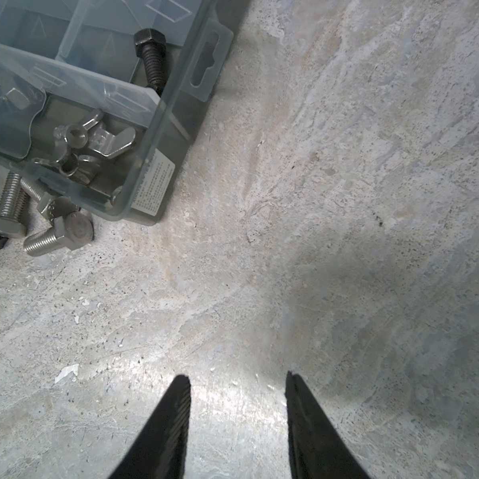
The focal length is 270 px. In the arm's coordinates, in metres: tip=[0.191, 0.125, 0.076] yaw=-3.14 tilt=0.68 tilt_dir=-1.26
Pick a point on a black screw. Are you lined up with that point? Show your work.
Black screw: pixel (152, 58)
Going straight down, the gripper lands at: (259, 347)
Error right in the picture: about -0.071 m
Error up in the picture: about 0.184 m
Picture right, in the arm's axes = (cos(yaw), sin(yaw)) = (cos(-3.14), sin(-3.14)) = (-1.000, -0.002)
Picture up, in the arm's axes = (-sin(yaw), cos(yaw)) = (0.002, -1.000)
Move = error right * picture right + error up * picture up = -0.071 * (-1.000, -0.002) + 0.184 * (0.002, -1.000) = (0.071, -0.184) m
Target = tip + move = (0.191, 0.125) + (0.071, -0.184) = (0.262, -0.059) m
Distance to move = sqrt(0.071^2 + (-0.184)^2) = 0.197 m
Lined up (within 0.02 m)? 0.197 >= 0.02, so no
